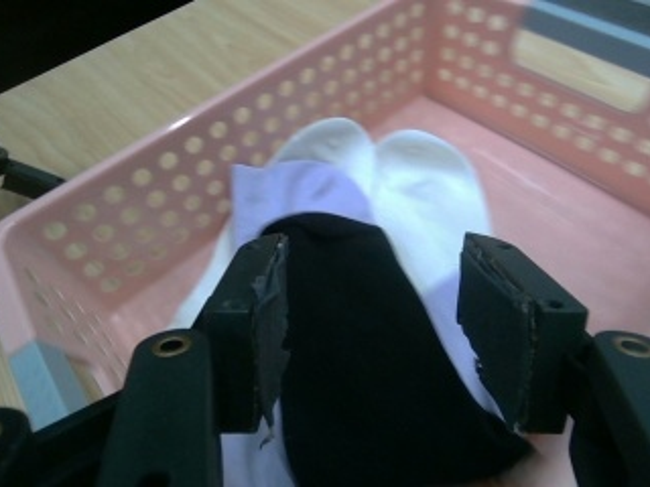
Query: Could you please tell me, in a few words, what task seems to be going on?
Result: Handling socks with a gripper
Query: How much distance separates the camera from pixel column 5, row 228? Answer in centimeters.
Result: 18.6
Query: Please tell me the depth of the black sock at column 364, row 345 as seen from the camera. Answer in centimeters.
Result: 19.9
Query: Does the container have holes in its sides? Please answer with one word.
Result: Yes
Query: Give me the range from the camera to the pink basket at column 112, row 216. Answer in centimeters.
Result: 21.6
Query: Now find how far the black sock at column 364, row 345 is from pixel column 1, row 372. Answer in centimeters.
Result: 19.8
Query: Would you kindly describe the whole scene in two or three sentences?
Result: A pink plastic basket with perforated sides sits on a light wood-grain surface. Inside it are white, pale purple and black socks or similar pieces of fabric. Two dark gripper jaws reach in from the bottom of the view, on either side of the black fabric.
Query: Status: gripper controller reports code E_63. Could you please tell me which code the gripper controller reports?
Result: The gripper controller reports code E_63.
